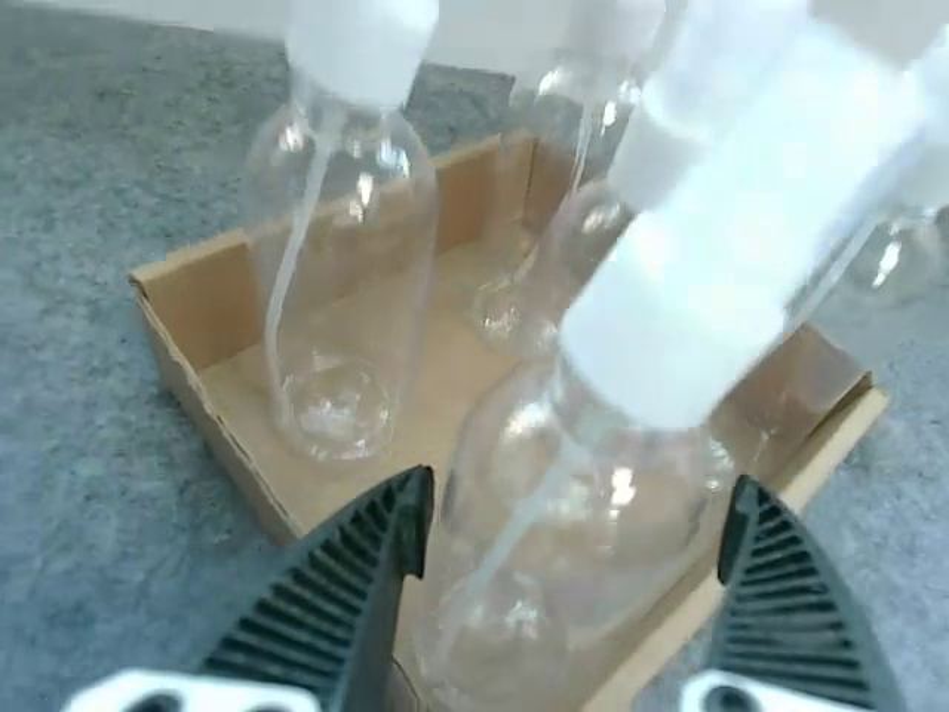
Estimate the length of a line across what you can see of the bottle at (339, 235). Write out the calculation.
Physical size ≈ 4.0 cm
Edge pixels: (248, 235), (435, 235)
Apparent size = 435 − 248 = 187 px
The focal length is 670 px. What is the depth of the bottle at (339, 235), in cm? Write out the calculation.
Depth = focal length × physical size ÷ apparent size = 670 × 4.0 ÷ 187 = 14.3 cm
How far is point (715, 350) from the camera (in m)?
0.08
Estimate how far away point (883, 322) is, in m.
0.16
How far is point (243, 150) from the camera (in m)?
0.28
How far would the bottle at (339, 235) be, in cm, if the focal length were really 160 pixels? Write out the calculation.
Depth = focal length × physical size ÷ apparent size = 160 × 4.0 ÷ 187 = 3.4 cm
